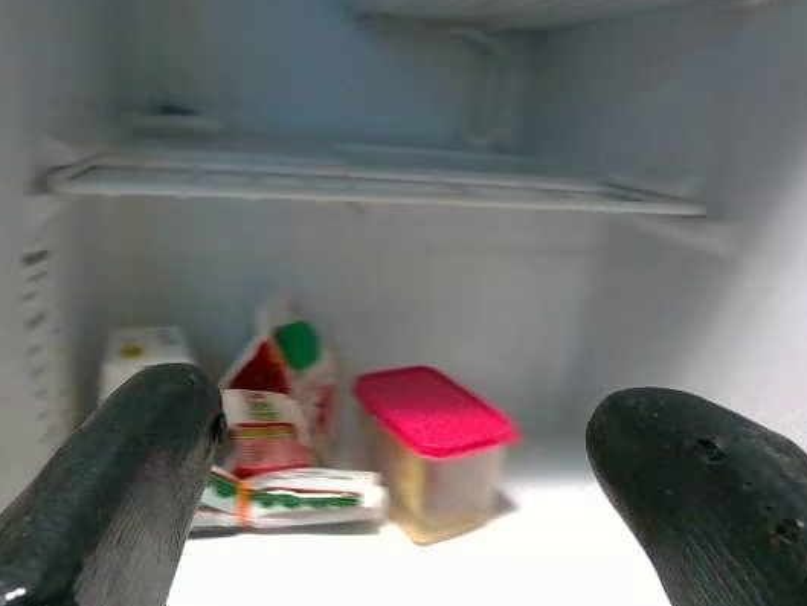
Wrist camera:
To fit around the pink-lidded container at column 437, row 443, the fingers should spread 85 millimetres.
